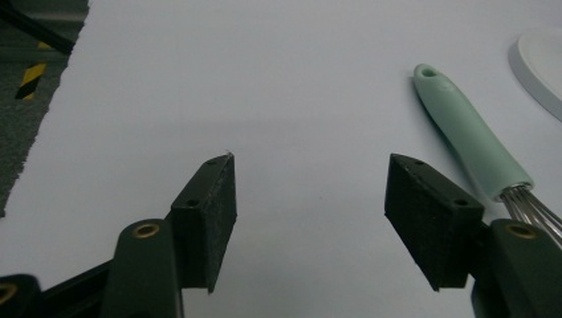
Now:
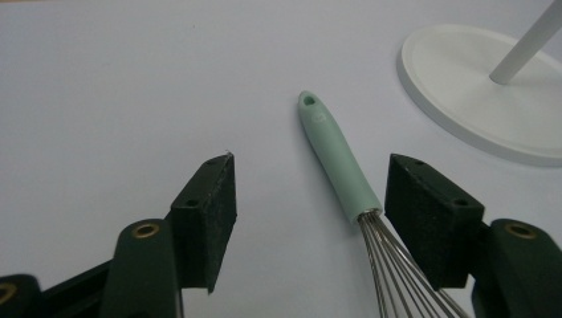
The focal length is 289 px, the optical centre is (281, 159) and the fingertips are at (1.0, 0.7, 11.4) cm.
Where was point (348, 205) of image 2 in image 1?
[482, 179]
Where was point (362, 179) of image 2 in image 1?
[504, 152]
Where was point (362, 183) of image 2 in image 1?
[505, 155]
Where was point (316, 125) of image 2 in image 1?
[440, 93]
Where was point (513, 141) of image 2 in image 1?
out of view
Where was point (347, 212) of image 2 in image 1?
[481, 187]
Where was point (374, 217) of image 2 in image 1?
[523, 193]
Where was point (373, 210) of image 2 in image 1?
[522, 183]
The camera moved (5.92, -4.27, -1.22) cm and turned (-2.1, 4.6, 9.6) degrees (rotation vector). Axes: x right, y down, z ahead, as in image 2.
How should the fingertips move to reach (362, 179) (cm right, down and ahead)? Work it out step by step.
In image 1: (504, 152)
Lens distortion: small
Without the rotation = (504, 152) rotated by (2.1, -4.6, -9.6) degrees = (465, 109)
Shift in x = 465 − 362 = 103 px
Pixels from centre = 465 − 281 = 184 px
Depth = (focal length × move right − pixels from centre × move ahead) / shift = (289 × 5.92 − 184 × (-1.22)) / 103 = (1710.88 − (-224.48)) / 103 = 1935.36 / 103 = 18.8 cm
Right of the camera = (x − centre x) × depth / focal length = (362 − 281) × 18.8 / 289 = 5.3 cm
Down from the camera = (y − centre y) × depth / focal length = (179 − 159) × 18.8 / 289 = 1.3 cm
From the fingertips = (right, down, depth) − fingertips = (5.3, 1.3, 18.8) − (1.0, 0.7, 11.4) = (4.3, 0.6, 7.4) cm
Between the fingers? no
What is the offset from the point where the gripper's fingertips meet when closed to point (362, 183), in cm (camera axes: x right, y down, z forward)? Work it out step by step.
In image 1: (505, 155)
Lens distortion: small
Without the rotation = (505, 155) rotated by (2.1, -4.6, -9.6) degrees = (466, 111)
Shift in x = 466 − 362 = 104 px
Pixels from centre = 466 − 281 = 185 px
Depth = (focal length × move right − pixels from centre × move ahead) / shift = (289 × 5.92 − 185 × (-1.22)) / 104 = (1710.88 − (-225.7)) / 104 = 1936.58 / 104 = 18.6 cm
Right of the camera = (x − centre x) × depth / focal length = (362 − 281) × 18.6 / 289 = 5.2 cm
Down from the camera = (y − centre y) × depth / focal length = (183 − 159) × 18.6 / 289 = 1.5 cm
From the fingertips = (right, down, depth) − fingertips = (5.2, 1.5, 18.6) − (1.0, 0.7, 11.4) = (4.2, 0.8, 7.2) cm
Between the fingers? no
